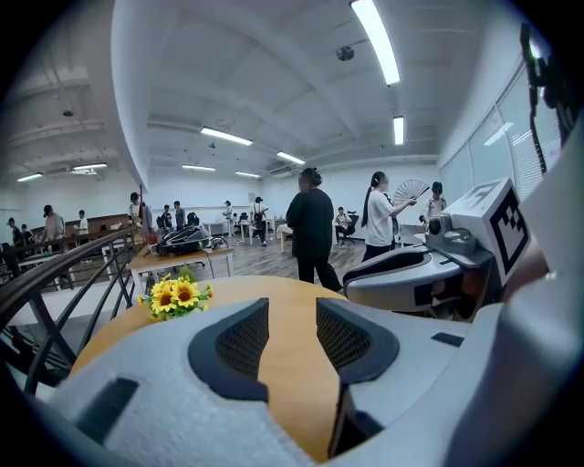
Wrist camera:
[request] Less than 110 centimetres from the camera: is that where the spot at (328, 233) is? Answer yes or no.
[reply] no
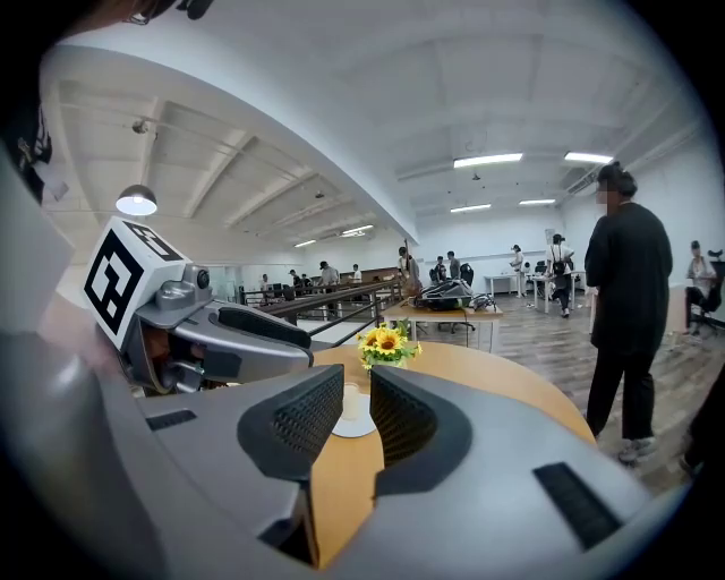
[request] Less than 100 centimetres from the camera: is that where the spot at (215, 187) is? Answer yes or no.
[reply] no
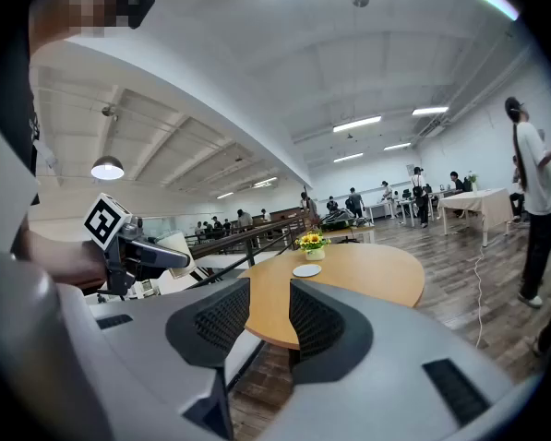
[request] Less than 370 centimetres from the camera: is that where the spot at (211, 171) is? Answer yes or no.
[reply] no
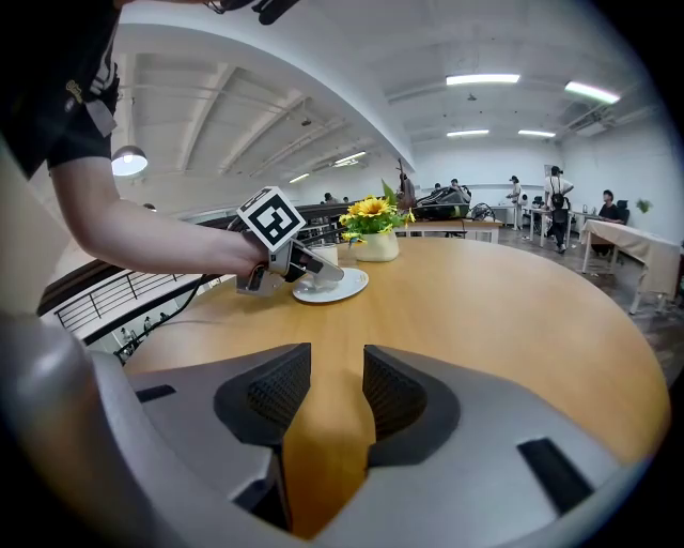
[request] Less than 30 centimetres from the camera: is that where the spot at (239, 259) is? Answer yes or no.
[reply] yes
